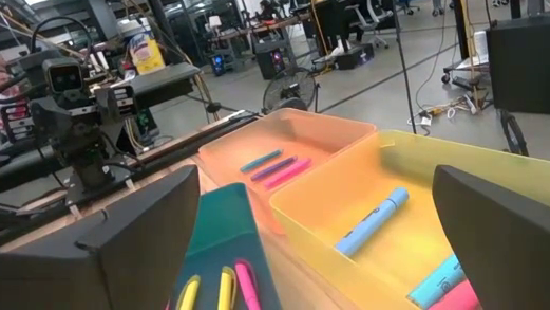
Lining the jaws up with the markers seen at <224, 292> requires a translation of 2.8 inches to the left and 8.4 inches down.
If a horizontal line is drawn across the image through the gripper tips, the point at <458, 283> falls below it.
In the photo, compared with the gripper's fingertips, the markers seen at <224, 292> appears lower.
